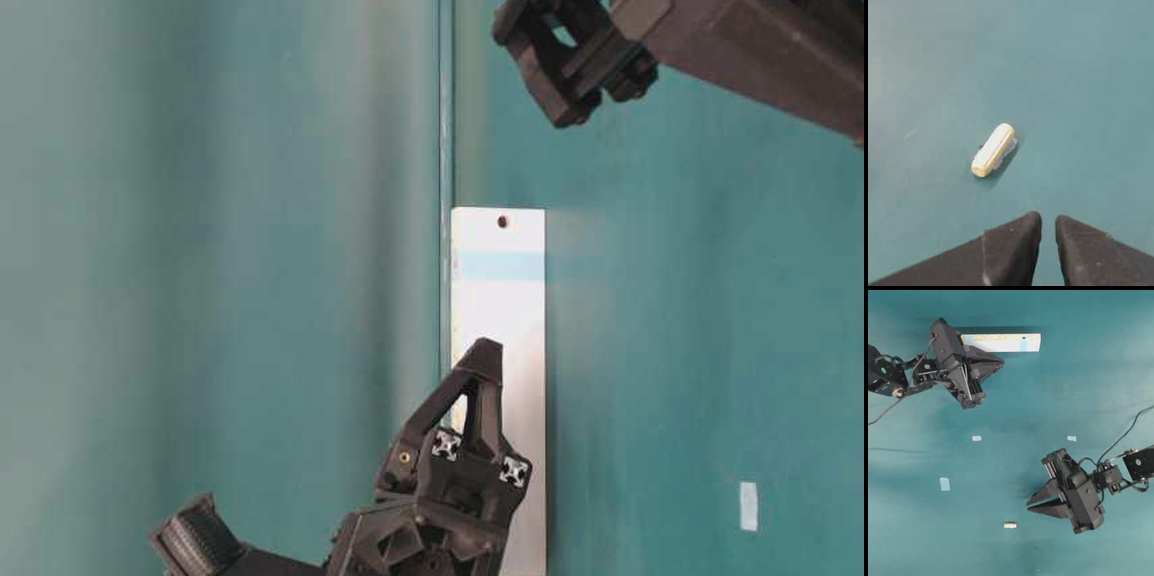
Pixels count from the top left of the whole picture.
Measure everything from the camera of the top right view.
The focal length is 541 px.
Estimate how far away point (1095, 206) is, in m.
0.206
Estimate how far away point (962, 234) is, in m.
0.190
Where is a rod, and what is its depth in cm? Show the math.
Pixel: (993, 149)
Opposite edges: (975, 175), (1013, 127)
Size in pixels = √((1013 - 975)² + (175 - 127)²) = 61 px
Physical size ≈ 2.4 cm
Depth = focal length × physical size / size in pixels = 541 × 2.4 / 61 = 21.3 cm
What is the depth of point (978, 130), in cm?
21.4
